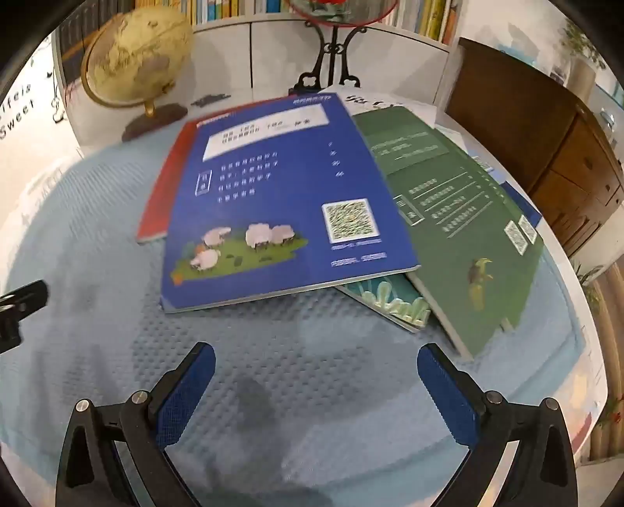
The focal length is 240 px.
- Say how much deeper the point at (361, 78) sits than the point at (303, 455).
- 32.1 centimeters.
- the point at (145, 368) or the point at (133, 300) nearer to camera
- The point at (145, 368).
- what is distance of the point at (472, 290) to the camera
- 13.9 centimeters.
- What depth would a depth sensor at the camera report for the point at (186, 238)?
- 15.4 centimeters.
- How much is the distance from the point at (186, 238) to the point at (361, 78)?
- 56.4 centimeters.
